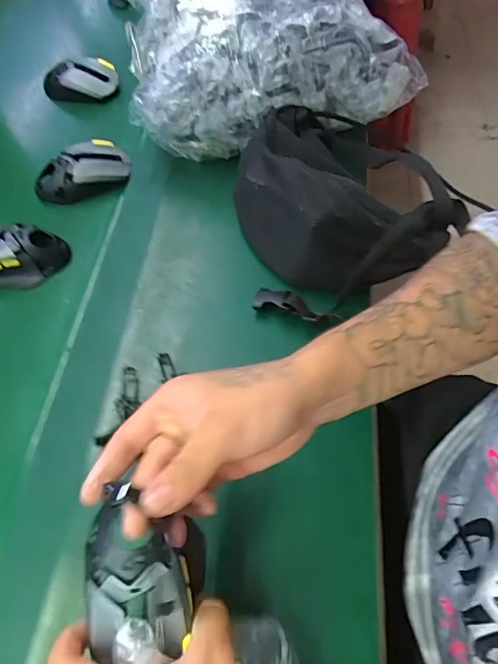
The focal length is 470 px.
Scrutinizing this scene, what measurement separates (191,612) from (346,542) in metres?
0.141

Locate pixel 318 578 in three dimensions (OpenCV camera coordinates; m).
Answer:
(0.054, 0.190, 0.365)

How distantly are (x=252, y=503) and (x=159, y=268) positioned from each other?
0.266 metres

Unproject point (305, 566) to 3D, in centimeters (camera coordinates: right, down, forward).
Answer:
(4.4, 18.3, 36.9)

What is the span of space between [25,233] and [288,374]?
0.359 meters

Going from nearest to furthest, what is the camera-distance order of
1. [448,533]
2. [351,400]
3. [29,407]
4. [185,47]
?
[351,400] < [448,533] < [29,407] < [185,47]

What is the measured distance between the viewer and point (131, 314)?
484mm

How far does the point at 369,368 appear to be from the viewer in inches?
12.72

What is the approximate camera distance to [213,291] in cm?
50.2

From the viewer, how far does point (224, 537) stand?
373mm

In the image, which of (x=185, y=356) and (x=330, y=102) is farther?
(x=330, y=102)

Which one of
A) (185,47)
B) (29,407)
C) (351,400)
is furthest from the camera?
(185,47)

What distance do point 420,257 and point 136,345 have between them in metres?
0.296

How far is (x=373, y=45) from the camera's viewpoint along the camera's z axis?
1.685 feet

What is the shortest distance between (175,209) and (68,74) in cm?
27.2

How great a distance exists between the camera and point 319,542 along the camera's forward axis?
376mm

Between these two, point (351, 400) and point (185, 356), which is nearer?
point (351, 400)

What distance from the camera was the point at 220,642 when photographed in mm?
273

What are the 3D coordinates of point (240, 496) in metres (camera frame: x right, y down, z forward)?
(-0.007, 0.133, 0.384)

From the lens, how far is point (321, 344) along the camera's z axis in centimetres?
31.7

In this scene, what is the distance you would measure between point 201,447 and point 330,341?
113mm

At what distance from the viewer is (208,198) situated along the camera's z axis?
1.903ft

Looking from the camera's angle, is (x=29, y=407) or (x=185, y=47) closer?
(x=29, y=407)
